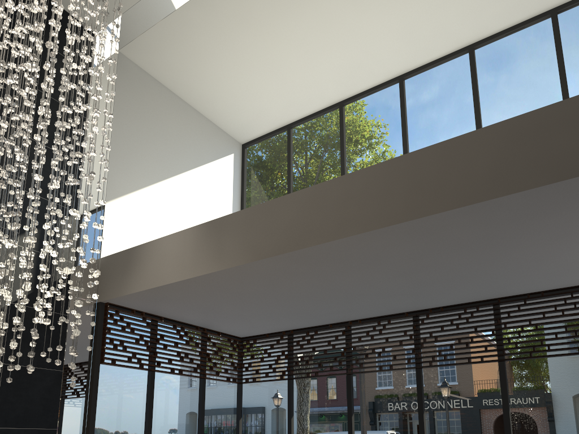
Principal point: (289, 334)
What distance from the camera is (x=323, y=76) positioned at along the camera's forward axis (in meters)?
6.25

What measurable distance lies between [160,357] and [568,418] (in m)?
4.27

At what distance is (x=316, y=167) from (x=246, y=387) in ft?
10.6

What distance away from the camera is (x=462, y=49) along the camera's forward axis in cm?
581

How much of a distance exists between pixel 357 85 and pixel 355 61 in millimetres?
409

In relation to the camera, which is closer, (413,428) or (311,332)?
(413,428)

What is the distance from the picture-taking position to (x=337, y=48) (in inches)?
229

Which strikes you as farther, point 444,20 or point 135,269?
point 444,20

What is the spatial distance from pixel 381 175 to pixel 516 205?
920 millimetres

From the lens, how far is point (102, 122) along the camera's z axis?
5.52 m

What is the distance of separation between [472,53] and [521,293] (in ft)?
9.91

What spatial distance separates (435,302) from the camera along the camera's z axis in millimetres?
5191

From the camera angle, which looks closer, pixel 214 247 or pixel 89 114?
pixel 214 247

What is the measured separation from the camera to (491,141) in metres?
3.04

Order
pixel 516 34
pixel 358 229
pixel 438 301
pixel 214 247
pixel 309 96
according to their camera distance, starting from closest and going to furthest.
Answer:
pixel 358 229
pixel 214 247
pixel 438 301
pixel 516 34
pixel 309 96

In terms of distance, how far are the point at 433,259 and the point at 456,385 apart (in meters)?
1.80

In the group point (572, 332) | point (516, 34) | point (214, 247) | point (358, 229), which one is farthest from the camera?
point (516, 34)

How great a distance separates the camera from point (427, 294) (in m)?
4.89

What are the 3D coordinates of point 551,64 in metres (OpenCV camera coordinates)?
(2.80, -2.89, 5.21)

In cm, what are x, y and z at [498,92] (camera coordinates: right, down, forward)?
(236, -272, 549)

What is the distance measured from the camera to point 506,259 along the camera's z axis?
395 centimetres

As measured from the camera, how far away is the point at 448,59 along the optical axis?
19.4 ft

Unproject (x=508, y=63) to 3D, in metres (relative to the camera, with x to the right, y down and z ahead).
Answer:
(2.46, -3.05, 5.49)
